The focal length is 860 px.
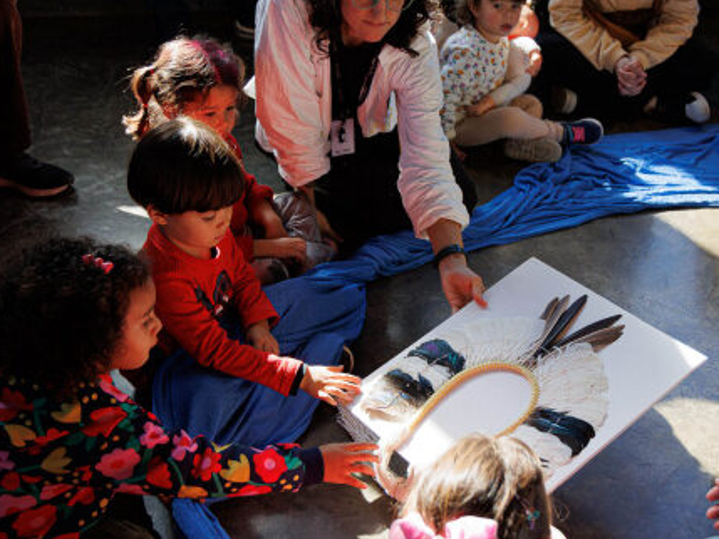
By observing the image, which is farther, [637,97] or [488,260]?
[637,97]

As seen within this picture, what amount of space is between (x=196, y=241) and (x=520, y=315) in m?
0.74

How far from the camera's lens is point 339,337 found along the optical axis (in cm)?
219

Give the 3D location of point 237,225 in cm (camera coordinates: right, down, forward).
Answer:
(-33, -12, 236)

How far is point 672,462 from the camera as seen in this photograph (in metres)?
1.92

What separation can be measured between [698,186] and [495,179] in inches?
27.9

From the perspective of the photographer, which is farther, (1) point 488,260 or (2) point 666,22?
(2) point 666,22

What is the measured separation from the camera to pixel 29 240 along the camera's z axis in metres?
2.66

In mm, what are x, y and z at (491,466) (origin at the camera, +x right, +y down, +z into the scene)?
(181, 270, 1169)

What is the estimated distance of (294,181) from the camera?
2.51 meters

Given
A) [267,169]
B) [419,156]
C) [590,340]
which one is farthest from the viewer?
[267,169]

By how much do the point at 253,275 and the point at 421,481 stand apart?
1011 mm

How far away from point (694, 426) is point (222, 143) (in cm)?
128

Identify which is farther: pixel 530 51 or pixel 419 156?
pixel 530 51

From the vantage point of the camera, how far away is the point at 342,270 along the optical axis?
96.1 inches

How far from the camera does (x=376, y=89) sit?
2417 millimetres

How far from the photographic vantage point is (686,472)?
190cm

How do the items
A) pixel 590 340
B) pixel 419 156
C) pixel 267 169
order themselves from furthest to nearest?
1. pixel 267 169
2. pixel 419 156
3. pixel 590 340

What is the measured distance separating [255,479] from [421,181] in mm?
1027

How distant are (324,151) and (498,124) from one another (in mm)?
839

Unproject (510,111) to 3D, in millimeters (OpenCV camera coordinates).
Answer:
(541, -569, 3054)

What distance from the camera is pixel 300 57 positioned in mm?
2309

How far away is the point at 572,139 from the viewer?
10.3ft
